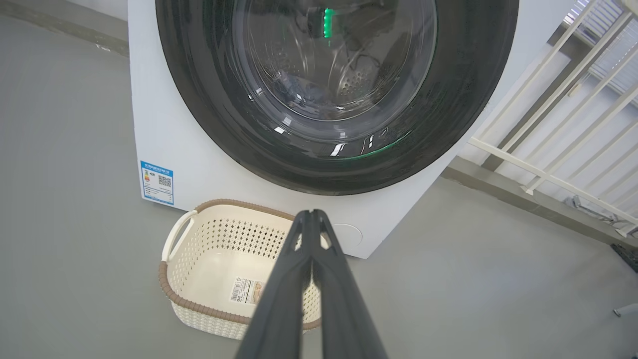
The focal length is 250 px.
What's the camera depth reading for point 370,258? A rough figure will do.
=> 65 cm
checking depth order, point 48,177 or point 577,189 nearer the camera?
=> point 48,177
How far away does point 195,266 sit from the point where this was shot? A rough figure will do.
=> 48 cm
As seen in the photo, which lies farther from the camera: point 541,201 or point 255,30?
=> point 541,201
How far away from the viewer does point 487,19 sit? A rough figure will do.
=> 28 cm
